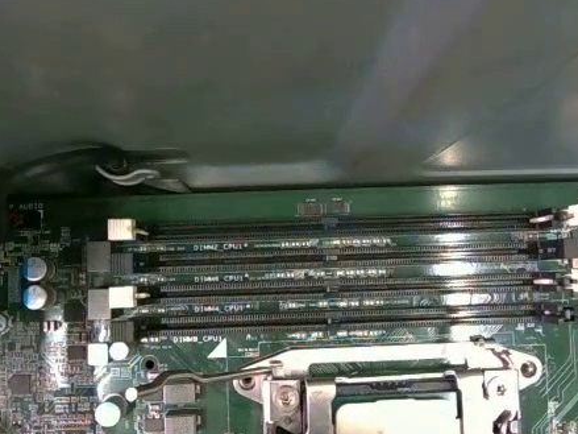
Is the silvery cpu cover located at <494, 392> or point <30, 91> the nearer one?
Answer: Point <30, 91> is nearer.
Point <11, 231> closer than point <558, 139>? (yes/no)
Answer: no
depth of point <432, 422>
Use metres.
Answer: Around 0.163 meters.
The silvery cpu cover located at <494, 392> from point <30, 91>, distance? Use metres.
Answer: My estimate is 0.156 meters.
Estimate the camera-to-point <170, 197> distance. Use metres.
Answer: Depth: 0.174 meters.
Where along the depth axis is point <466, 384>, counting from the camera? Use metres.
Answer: About 0.166 meters.
